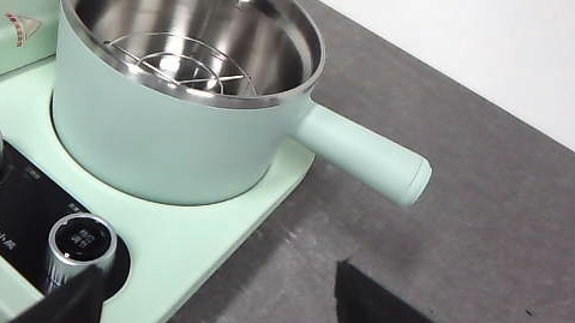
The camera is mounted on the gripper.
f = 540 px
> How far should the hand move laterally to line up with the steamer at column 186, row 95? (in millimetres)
It comes to 16 millimetres left.
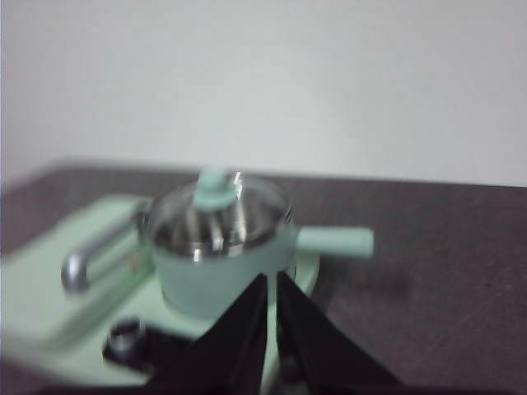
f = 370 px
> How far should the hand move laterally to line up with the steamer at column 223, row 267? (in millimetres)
It comes to 43 millimetres left.
